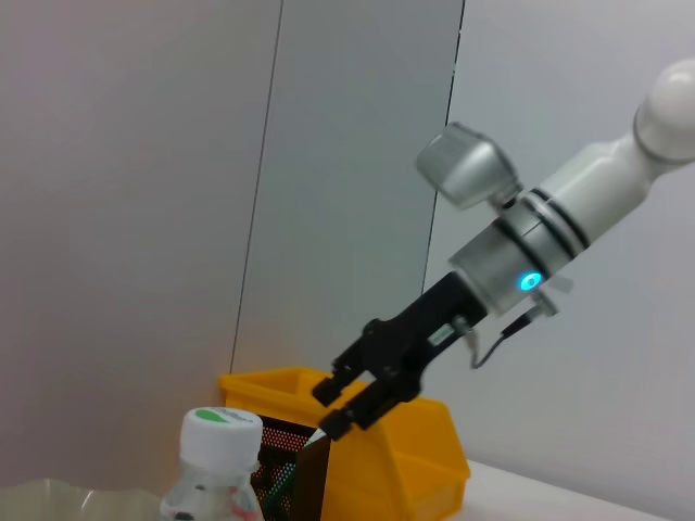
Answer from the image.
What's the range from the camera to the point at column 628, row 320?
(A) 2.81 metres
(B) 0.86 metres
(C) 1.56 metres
B
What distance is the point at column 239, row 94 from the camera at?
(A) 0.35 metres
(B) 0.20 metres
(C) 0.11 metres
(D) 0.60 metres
D
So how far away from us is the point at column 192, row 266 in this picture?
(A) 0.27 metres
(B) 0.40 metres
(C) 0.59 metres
C
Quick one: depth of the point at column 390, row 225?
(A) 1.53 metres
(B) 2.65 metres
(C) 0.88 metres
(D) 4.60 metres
C
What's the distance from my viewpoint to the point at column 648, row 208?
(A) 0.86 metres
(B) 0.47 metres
A
